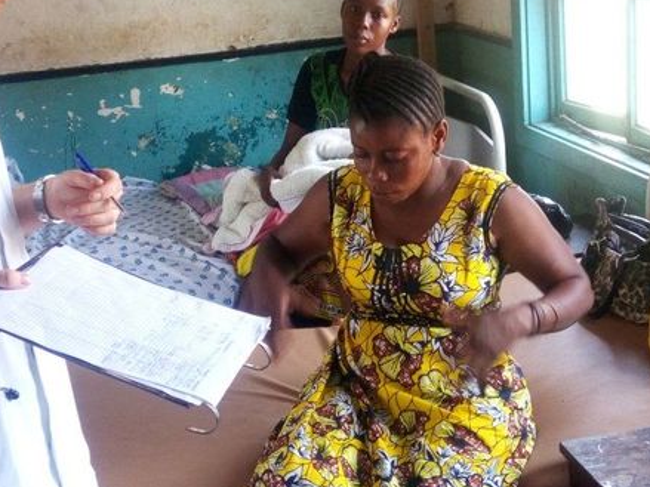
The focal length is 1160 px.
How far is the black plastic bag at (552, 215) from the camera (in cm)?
327.0
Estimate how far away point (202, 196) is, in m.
4.46
